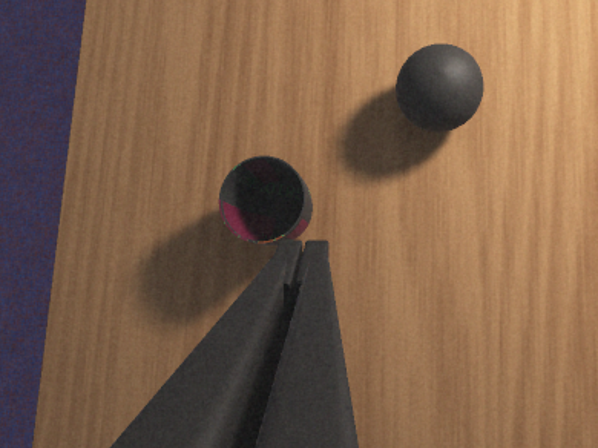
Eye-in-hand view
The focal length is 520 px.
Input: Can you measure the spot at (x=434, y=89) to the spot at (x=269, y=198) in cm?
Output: 16.1 centimetres.
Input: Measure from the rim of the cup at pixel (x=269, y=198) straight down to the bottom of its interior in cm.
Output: 5.6 centimetres.
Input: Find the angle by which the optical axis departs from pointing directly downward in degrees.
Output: 14°.
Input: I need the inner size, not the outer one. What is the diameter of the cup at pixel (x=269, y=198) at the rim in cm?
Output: 6.1 centimetres.
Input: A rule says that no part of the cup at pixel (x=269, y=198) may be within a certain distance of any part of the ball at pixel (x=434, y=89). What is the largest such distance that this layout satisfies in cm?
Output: 9.2 centimetres.
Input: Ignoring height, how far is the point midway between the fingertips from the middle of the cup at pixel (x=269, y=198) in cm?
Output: 9.4 centimetres.
